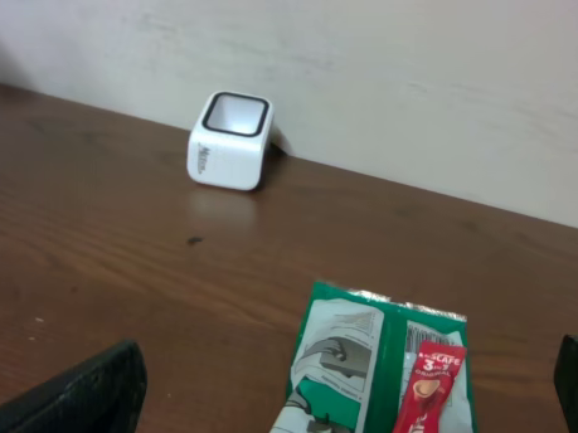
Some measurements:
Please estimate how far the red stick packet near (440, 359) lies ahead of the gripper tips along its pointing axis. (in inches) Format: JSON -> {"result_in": 6.1}
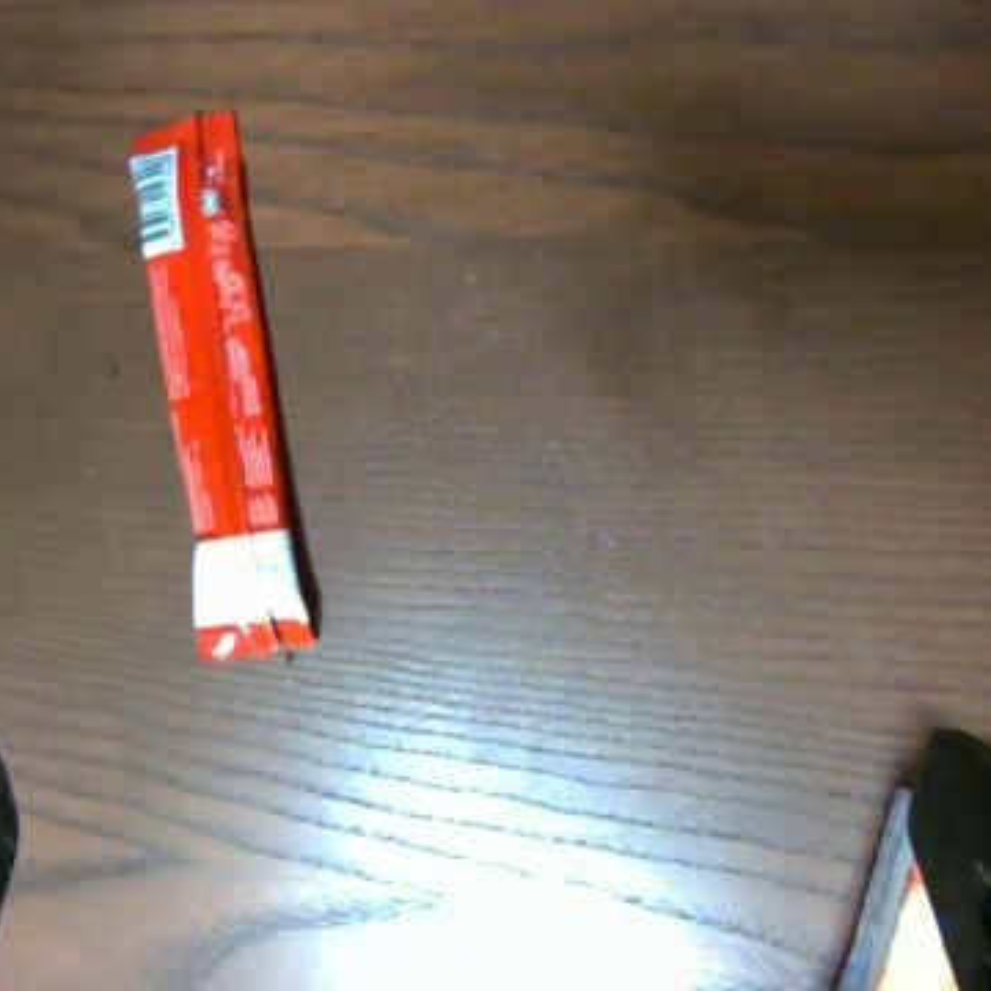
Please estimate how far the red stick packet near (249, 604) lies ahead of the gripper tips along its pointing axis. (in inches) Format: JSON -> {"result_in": 5.8}
